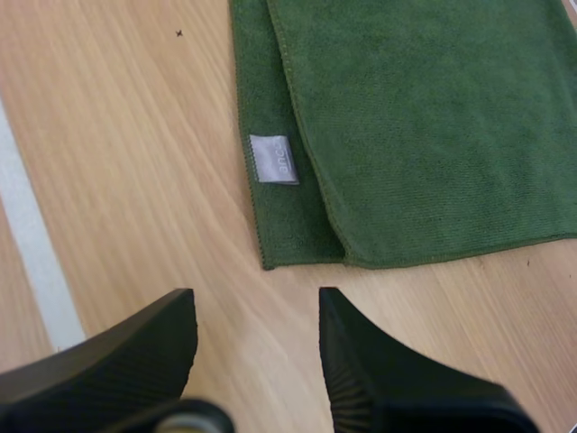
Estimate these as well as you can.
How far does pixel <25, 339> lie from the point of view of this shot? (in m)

0.142

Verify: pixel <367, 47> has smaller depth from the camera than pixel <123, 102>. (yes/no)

no

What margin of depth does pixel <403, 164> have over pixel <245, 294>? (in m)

0.058

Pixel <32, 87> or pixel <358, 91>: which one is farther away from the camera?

pixel <358, 91>

